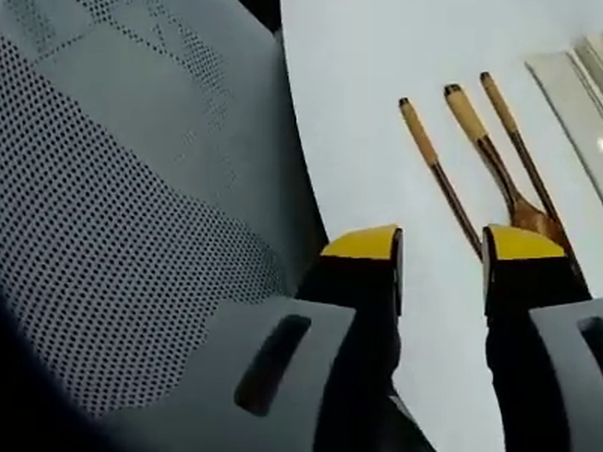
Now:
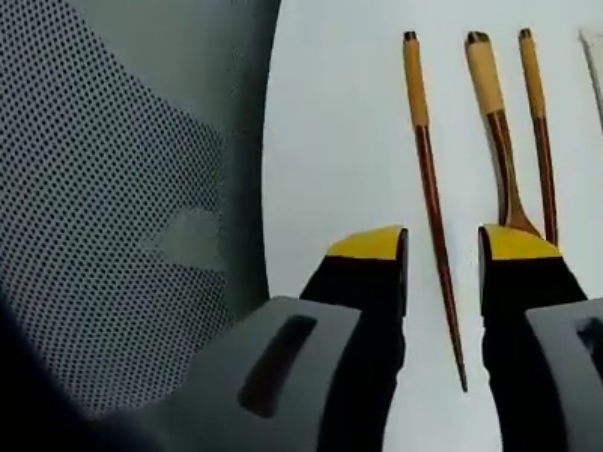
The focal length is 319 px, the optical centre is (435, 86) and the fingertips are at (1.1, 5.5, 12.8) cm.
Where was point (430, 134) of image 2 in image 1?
[442, 168]
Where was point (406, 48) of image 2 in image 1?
[404, 111]
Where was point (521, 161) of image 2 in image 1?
[511, 166]
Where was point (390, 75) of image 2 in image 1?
[396, 134]
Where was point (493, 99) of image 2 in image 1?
[477, 129]
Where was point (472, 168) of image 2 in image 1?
[479, 183]
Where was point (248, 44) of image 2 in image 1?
[267, 118]
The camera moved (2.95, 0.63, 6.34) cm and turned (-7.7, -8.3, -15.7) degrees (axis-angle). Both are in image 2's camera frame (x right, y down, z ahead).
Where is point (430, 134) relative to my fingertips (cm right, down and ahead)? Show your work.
In image 1: (442, 168)
Lens distortion: small
With the camera's turn undone = (442, 168) rotated by (7.7, 8.3, 15.7) degrees = (471, 130)
Disparity in x = 471 - 430 = 41 px
Pixels from centre = 471 - 435 = 36 px
Depth = (focal length * move right - pixels from centre * move ahead) / disparity = (319 * 2.95 - 36 * 6.34) / 41 = (941.05 - 228.24) / 41 = 712.81 / 41 = 17.4 cm
Right of the camera = (x - centre x) * depth / focal length = (430 - 435) * 17.4 / 319 = -0.3 cm
Down from the camera = (y - centre y) * depth / focal length = (134 - 86) * 17.4 / 319 = 2.6 cm
From the fingertips = (right, down, depth) - fingertips = (-0.3, 2.6, 17.4) - (1.1, 5.5, 12.8) = (-1.4, -2.9, 4.6) cm
Would the fingertips close on that exact spot? no
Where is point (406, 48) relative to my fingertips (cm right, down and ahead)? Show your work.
In image 1: (404, 111)
Lens distortion: small
With the camera's turn undone = (404, 111) rotated by (7.7, 8.3, 15.7) degrees = (450, 66)
Disparity in x = 450 - 406 = 44 px
Pixels from centre = 450 - 435 = 15 px
Depth = (focal length * move right - pixels from centre * move ahead) / disparity = (319 * 2.95 - 15 * 6.34) / 44 = (941.05 - 95.1) / 44 = 845.95 / 44 = 19.2 cm
Right of the camera = (x - centre x) * depth / focal length = (406 - 435) * 19.2 / 319 = -1.7 cm
Down from the camera = (y - centre y) * depth / focal length = (48 - 86) * 19.2 / 319 = -2.3 cm
From the fingertips = (right, down, depth) - fingertips = (-1.7, -2.3, 19.2) - (1.1, 5.5, 12.8) = (-2.8, -7.8, 6.4) cm
Would the fingertips close on that exact spot? no
